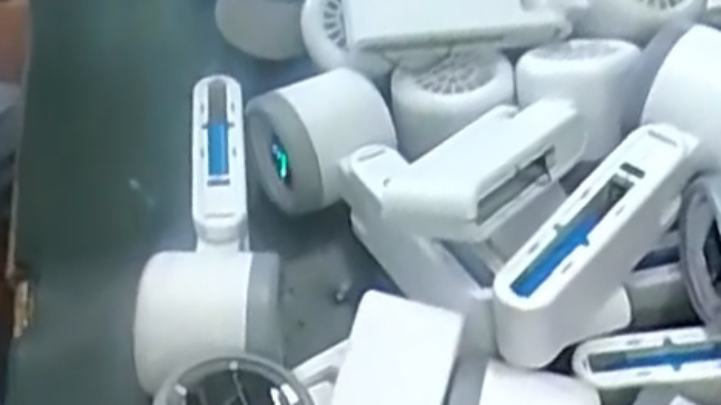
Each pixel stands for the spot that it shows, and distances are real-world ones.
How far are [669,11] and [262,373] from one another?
25.6 cm

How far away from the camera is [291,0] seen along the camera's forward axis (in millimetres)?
574

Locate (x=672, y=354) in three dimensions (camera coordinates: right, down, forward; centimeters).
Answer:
(12.2, 5.9, 42.4)

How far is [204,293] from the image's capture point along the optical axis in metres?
0.423

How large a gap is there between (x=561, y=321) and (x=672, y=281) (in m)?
0.069

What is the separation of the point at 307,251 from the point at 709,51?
0.658 feet

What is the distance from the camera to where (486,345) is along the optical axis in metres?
0.406

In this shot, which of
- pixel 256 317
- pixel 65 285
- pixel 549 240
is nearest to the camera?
pixel 549 240

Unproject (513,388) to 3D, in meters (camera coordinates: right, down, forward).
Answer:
(0.055, 0.067, 0.392)

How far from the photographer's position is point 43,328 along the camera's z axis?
0.453 m

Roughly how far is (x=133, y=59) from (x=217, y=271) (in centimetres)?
34.6

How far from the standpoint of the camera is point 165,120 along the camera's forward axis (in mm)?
787

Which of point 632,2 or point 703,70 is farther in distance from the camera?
point 632,2

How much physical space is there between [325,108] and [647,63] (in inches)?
5.94

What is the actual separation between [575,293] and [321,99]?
0.533ft

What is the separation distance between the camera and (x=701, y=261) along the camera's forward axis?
0.434 m

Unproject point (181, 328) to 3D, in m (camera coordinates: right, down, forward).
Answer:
(-0.069, 0.048, 0.415)

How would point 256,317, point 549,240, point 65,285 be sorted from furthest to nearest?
point 65,285 → point 256,317 → point 549,240

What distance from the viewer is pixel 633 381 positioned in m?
0.413

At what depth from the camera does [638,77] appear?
1.470 feet

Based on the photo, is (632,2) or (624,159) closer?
(624,159)

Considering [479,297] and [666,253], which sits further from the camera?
[666,253]

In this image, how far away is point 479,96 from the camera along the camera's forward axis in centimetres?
49.4
